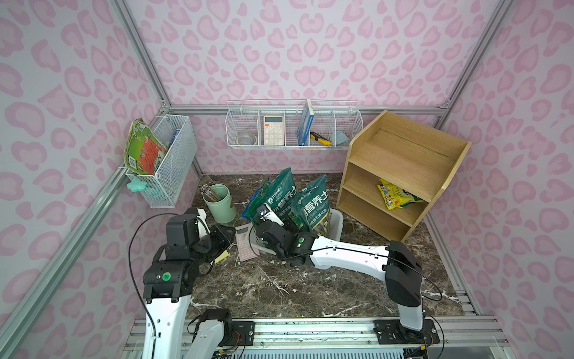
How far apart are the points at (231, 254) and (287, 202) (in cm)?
34.8
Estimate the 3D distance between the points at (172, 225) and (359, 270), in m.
0.416
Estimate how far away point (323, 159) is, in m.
1.219
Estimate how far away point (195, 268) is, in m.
0.464
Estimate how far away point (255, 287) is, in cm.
85.2
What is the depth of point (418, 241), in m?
0.965
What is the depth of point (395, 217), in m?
0.853
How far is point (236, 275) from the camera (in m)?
0.881
